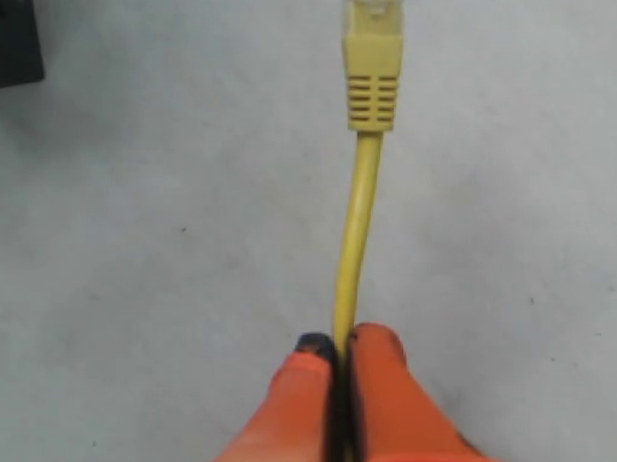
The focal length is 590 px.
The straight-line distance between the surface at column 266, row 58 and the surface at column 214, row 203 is 1.9 inches.
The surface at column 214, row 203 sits 7.3 inches from the camera.
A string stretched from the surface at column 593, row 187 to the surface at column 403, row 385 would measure 4.6 inches.
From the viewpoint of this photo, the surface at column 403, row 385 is 3.8 inches away.
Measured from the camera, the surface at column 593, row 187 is 7.1 inches away.
